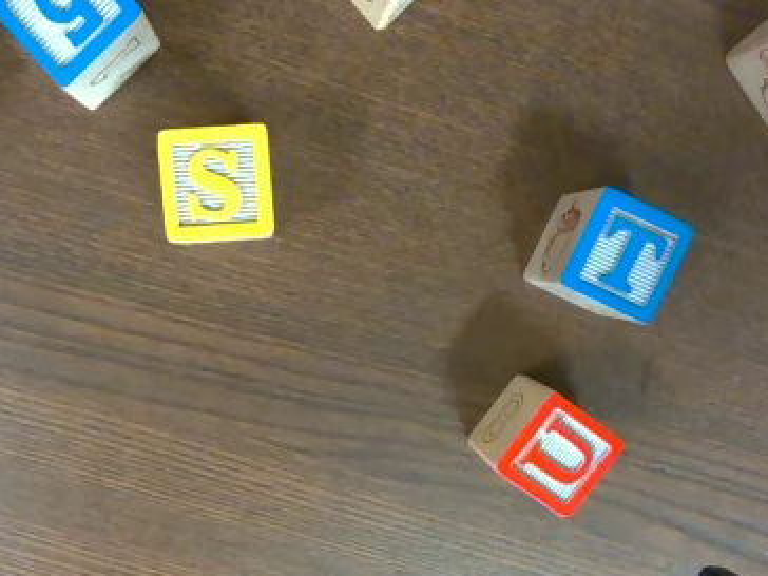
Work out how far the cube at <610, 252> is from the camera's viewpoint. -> approx. 19.6 centimeters
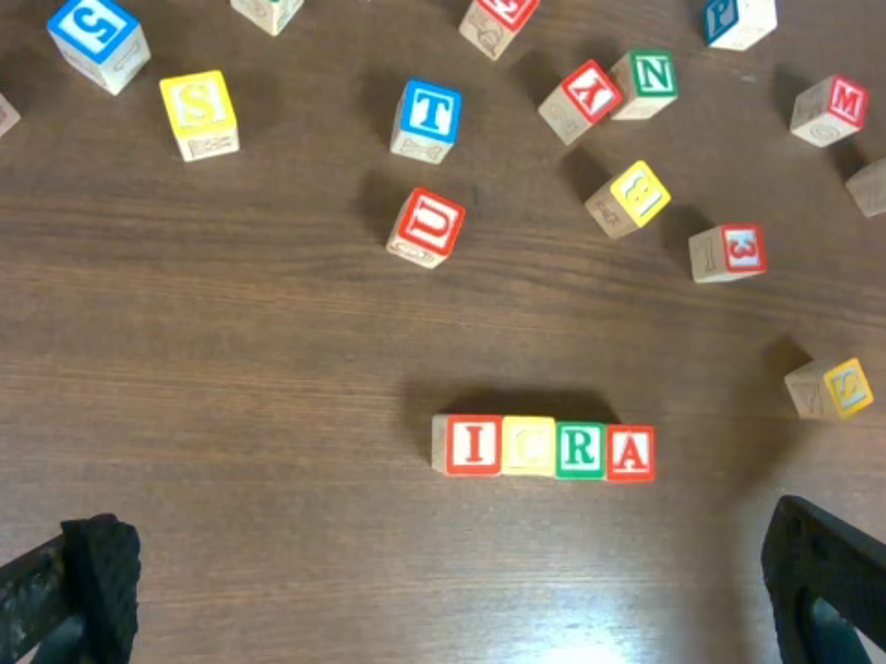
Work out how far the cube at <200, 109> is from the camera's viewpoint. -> approx. 29.4 centimeters
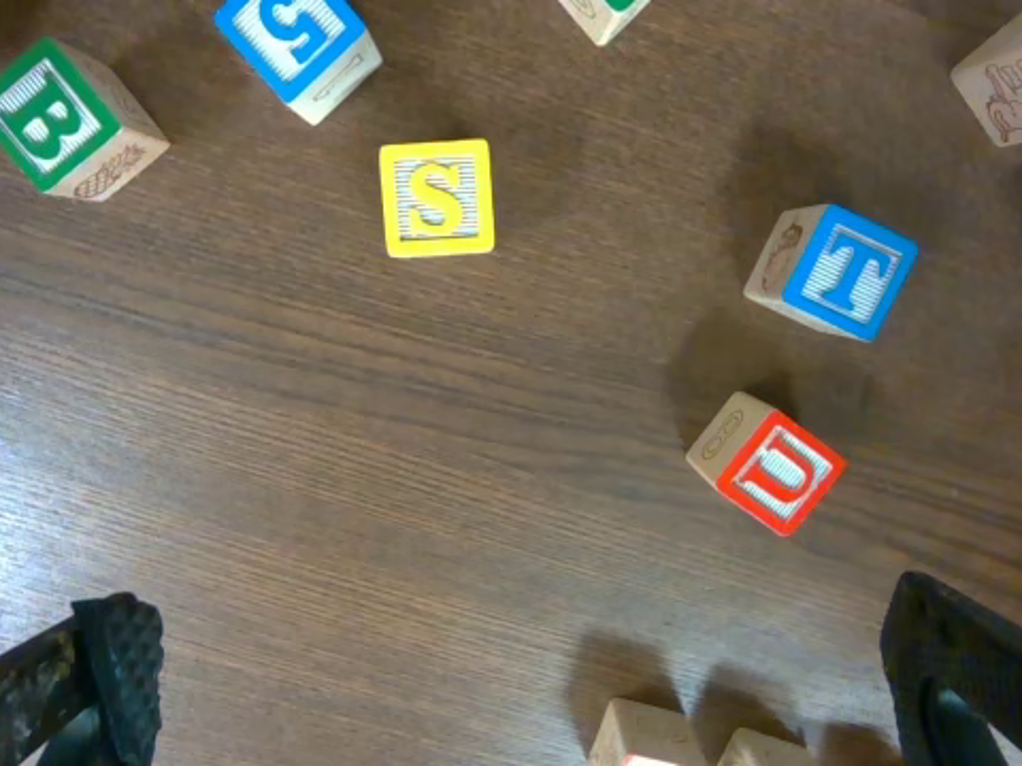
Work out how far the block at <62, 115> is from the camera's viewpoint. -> approx. 18.5 centimeters
